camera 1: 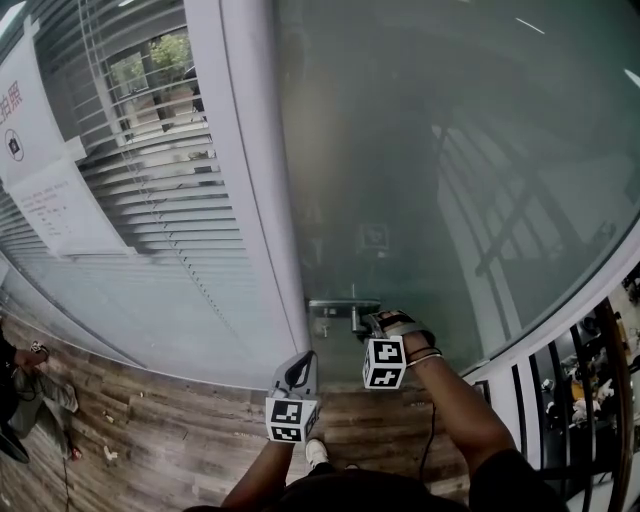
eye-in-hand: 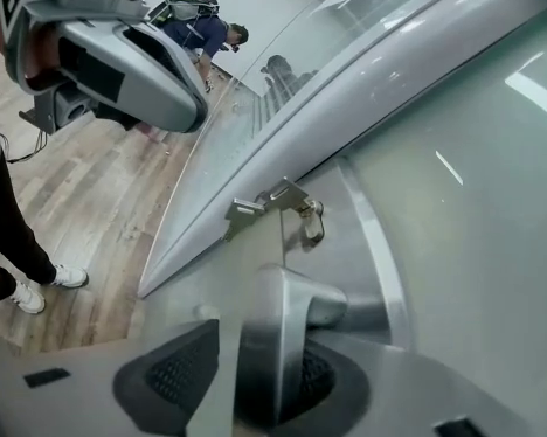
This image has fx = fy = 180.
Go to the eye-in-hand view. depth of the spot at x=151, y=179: 91 cm
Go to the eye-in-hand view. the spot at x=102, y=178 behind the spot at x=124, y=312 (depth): 11 cm
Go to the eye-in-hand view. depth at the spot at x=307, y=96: 16 cm
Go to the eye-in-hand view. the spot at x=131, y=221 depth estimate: 74 cm
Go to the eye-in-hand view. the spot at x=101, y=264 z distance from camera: 55 cm
